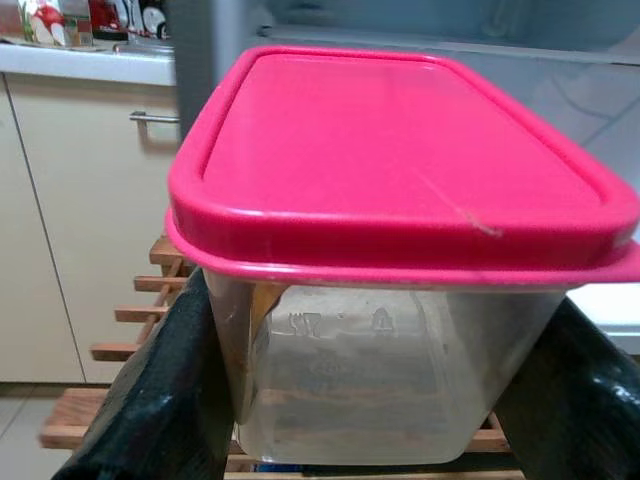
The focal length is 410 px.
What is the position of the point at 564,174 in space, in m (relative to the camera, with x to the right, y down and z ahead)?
(0.039, -0.010, 0.062)

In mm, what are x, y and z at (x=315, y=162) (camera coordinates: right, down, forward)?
(0, -11, 61)

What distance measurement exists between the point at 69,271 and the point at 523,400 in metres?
0.862

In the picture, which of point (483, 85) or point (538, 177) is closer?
point (538, 177)

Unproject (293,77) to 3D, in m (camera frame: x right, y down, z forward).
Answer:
(-0.005, -0.039, 0.098)

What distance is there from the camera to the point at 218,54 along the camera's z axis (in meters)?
0.205

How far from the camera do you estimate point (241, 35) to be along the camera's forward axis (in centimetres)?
21.1

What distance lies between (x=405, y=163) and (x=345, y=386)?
0.042m

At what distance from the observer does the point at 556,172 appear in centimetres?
6.2

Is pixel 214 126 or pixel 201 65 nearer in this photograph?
pixel 214 126

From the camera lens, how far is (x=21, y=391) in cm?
95.9

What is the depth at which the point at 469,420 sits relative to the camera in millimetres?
80

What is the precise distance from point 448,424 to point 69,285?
34.14 inches

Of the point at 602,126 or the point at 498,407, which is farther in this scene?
the point at 602,126

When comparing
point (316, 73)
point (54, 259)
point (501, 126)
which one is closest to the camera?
point (501, 126)

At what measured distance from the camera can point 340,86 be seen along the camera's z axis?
9.3 cm

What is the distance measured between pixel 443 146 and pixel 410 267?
0.025 meters

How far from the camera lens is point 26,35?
630mm

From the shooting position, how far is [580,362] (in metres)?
0.060

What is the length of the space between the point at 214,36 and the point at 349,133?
164 mm

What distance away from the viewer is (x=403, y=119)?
77 mm

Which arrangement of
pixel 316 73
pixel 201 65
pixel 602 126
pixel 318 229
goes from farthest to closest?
pixel 602 126 → pixel 201 65 → pixel 316 73 → pixel 318 229

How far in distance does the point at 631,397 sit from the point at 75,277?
2.892ft
